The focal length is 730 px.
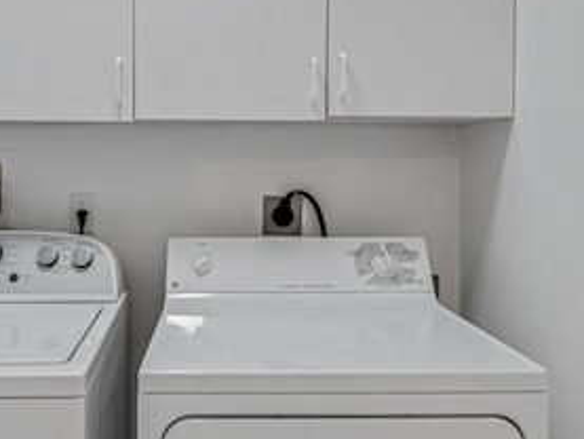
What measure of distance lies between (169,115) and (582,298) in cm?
109

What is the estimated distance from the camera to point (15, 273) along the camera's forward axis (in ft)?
6.80

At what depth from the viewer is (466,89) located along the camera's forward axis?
1.93m

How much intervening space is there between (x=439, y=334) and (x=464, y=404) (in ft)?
1.17

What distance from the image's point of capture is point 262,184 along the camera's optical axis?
2.31m

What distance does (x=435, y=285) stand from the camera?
2354 millimetres

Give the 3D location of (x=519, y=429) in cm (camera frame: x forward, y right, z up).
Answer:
(136, 41, -38)

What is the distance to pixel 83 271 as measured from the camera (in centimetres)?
210

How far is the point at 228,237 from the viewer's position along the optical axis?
227cm

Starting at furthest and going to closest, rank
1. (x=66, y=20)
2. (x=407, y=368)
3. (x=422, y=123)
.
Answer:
(x=422, y=123)
(x=66, y=20)
(x=407, y=368)

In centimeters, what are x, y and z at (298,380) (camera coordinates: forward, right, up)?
(135, 1, -29)

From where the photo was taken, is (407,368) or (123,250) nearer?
(407,368)

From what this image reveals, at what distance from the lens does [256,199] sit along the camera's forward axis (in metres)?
2.31

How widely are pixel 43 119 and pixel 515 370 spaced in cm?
130

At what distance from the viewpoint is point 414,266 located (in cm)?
213

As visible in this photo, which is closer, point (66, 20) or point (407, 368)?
point (407, 368)

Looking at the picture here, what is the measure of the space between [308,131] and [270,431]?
1.17 m

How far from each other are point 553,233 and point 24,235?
1447 millimetres

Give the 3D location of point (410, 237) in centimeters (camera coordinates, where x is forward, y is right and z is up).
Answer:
(227, 36, -5)

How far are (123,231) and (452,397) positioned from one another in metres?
1.28

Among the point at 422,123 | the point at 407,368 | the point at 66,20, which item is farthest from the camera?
the point at 422,123

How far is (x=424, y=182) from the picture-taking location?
235 centimetres

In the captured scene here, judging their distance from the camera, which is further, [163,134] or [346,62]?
[163,134]
